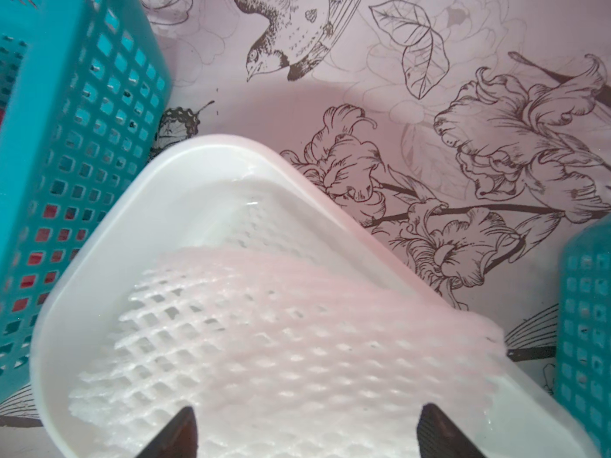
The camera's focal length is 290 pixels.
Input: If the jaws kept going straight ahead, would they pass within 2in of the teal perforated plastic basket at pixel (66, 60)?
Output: no
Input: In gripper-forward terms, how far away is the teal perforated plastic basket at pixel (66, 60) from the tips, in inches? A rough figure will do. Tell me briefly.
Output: Roughly 2in.
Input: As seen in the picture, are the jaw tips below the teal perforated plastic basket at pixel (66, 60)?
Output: Yes.
